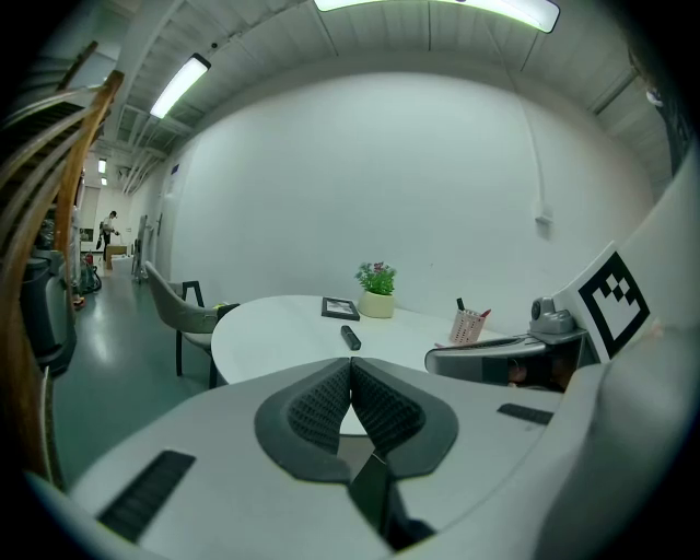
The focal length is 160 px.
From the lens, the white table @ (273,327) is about 35.6 centimeters away.
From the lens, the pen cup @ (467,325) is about 41.9 centimeters away.
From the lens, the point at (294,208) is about 90.5 centimeters away.
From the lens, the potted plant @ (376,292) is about 58.3 centimeters away.
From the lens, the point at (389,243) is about 75.2 centimeters away.
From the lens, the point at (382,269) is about 58.7 centimeters away.
